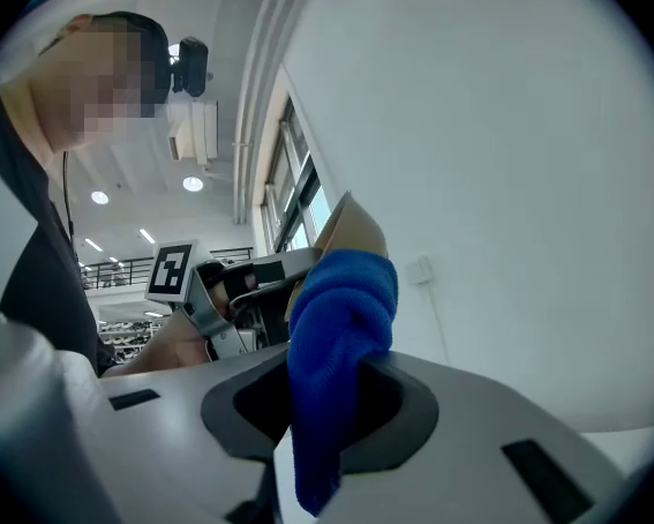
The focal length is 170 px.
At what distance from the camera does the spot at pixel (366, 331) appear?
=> About 8.8 cm
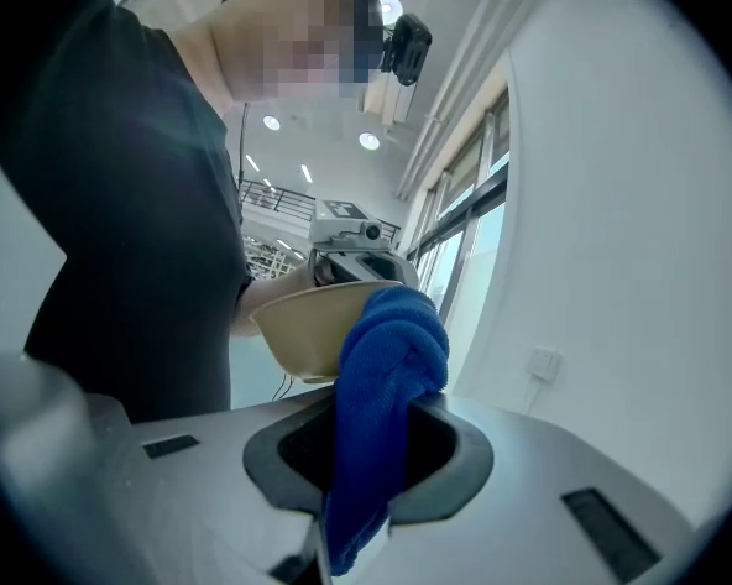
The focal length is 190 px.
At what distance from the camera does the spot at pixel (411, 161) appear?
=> About 353.1 cm
